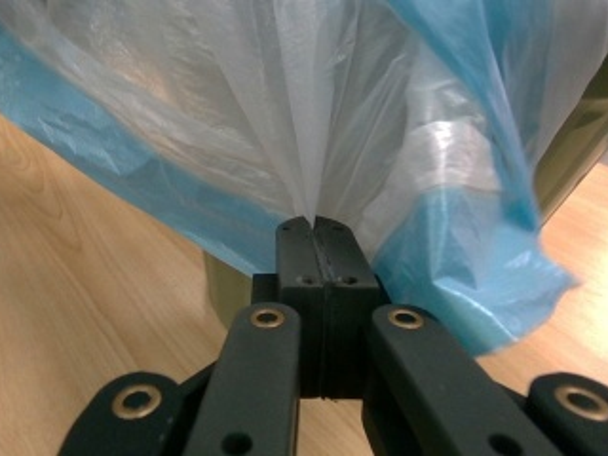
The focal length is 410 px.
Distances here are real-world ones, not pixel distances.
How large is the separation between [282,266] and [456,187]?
39mm

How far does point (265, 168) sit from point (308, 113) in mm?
23

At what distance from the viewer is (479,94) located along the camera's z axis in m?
0.09

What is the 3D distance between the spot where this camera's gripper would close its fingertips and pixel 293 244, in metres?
0.02

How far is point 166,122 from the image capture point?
11.7 centimetres

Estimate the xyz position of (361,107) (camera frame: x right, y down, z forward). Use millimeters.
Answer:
(13, -27, 95)

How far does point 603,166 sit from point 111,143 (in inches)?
20.65

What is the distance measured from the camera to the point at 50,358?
20.9 centimetres

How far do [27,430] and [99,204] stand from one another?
0.562 feet

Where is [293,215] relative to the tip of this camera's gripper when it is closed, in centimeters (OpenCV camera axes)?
(-0.4, -1.0, 0.5)

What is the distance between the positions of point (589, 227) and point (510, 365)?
0.20 m

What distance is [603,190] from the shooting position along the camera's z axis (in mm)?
432

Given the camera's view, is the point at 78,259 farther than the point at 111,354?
Yes

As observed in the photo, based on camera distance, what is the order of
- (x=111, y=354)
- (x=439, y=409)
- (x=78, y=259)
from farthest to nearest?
1. (x=78, y=259)
2. (x=111, y=354)
3. (x=439, y=409)

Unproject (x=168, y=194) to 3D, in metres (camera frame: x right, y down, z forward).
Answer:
(-0.044, -0.011, 0.129)

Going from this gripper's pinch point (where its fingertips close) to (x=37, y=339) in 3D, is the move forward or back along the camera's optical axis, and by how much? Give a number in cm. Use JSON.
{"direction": "forward", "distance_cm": 10.3}

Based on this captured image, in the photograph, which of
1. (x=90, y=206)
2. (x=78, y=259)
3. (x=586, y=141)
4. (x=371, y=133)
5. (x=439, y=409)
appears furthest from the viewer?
(x=90, y=206)

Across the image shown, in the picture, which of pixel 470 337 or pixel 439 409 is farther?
pixel 470 337

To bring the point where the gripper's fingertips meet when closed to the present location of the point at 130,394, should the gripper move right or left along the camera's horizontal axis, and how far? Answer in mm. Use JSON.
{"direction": "left", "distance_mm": 24}

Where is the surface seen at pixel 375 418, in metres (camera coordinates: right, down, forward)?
(0.012, 0.033, 0.072)

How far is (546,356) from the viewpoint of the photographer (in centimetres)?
26.0

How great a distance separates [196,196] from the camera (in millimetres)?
127

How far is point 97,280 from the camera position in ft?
0.83

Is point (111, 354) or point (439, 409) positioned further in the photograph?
point (111, 354)

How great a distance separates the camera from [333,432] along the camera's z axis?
0.668 feet

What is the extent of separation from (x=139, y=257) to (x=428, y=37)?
9.39 inches

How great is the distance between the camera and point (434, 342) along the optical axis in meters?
0.07
